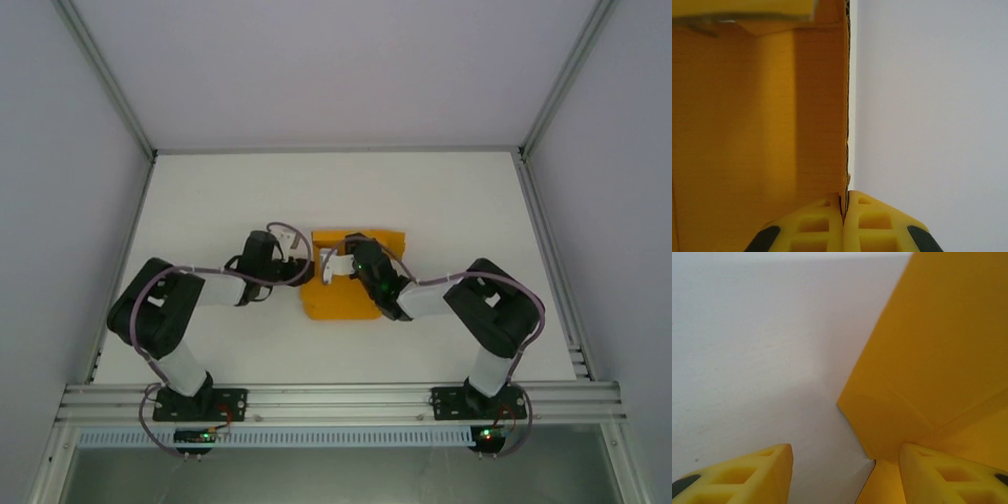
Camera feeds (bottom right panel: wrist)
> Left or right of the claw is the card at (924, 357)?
right
